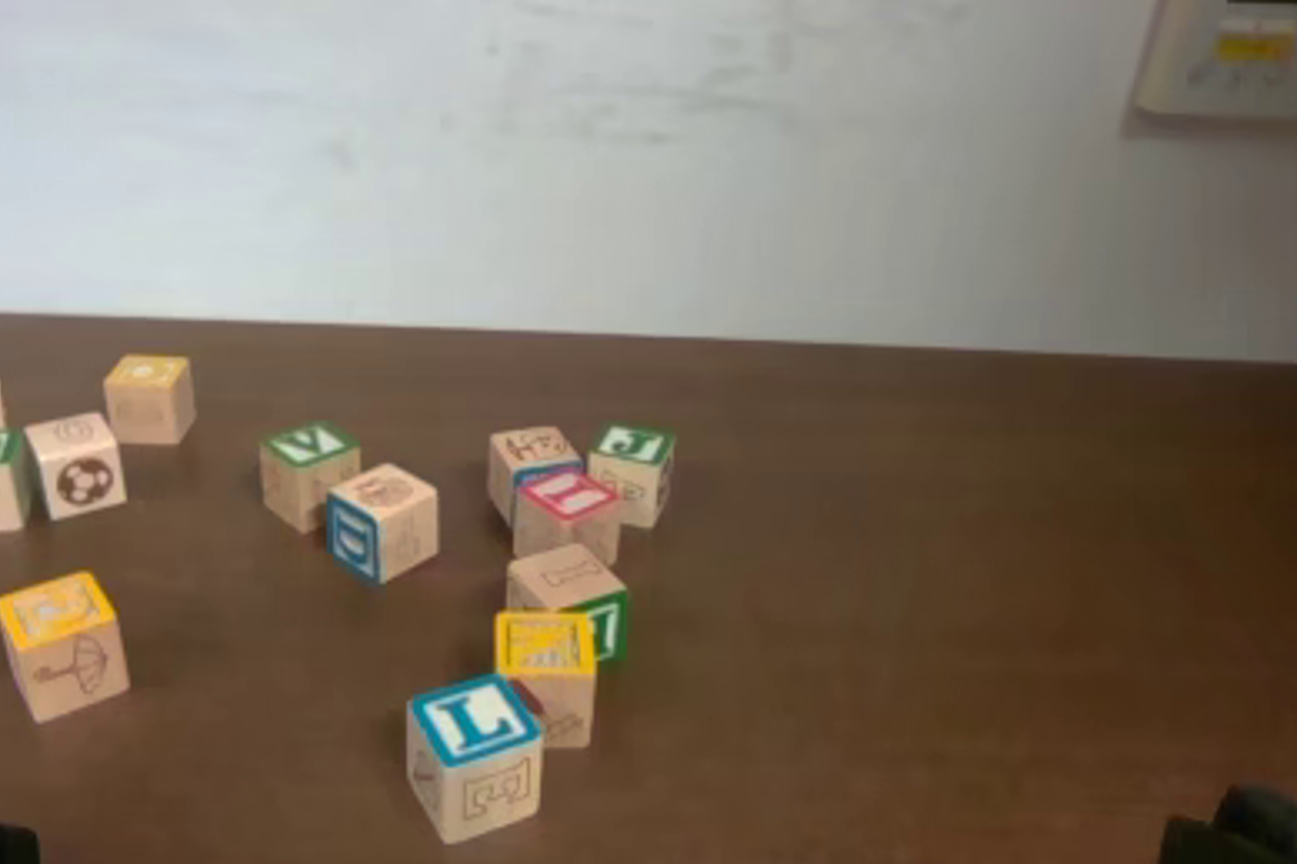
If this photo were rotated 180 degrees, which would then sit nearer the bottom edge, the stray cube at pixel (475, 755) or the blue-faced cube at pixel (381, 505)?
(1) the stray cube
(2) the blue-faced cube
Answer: 2
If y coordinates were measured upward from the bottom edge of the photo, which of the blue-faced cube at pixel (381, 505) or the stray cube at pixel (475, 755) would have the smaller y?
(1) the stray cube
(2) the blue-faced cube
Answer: 1
